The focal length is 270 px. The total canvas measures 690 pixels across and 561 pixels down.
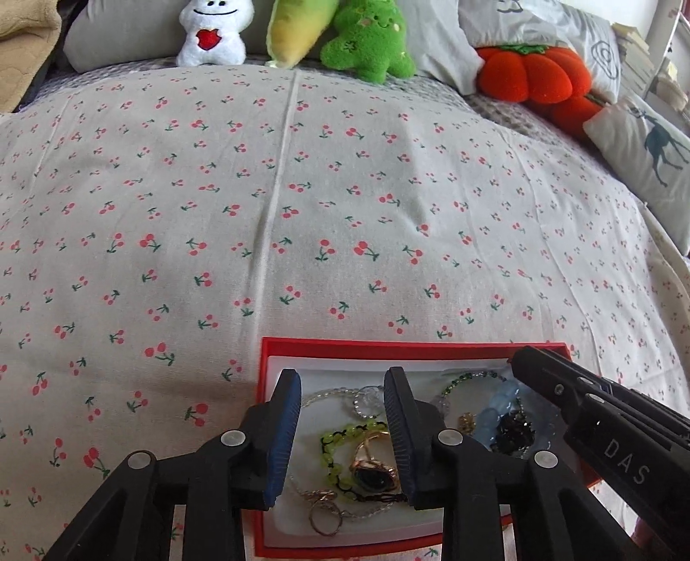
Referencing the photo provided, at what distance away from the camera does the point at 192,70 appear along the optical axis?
0.298 metres

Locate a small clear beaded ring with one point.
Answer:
(367, 398)

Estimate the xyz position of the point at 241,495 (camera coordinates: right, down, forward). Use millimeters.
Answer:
(-25, 49, 63)

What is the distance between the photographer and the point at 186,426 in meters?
0.144

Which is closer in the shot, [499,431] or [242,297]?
[499,431]

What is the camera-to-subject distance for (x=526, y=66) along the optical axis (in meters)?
0.502

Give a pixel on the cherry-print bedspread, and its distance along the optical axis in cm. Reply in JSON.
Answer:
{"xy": [345, 194], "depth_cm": 27.2}

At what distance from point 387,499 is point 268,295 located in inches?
5.48

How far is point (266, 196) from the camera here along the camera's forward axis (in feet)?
0.819

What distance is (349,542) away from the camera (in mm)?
100

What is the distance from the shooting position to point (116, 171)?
0.766 feet

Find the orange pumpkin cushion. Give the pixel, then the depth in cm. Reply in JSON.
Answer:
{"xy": [530, 73], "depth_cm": 50.0}

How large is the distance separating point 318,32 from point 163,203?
410 millimetres

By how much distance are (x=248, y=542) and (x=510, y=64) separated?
86.8 cm

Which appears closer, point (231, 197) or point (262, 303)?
point (262, 303)

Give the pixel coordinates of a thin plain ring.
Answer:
(326, 520)

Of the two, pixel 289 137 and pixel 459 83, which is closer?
pixel 289 137

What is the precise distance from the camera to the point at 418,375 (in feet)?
0.514

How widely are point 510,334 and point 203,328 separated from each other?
0.724 feet

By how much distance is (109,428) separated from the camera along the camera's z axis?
4.96 inches

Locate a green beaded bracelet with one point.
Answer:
[332,449]

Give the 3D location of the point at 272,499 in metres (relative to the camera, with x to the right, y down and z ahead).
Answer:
(-0.018, 0.052, 0.066)

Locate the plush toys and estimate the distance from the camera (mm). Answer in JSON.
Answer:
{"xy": [367, 39], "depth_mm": 393}
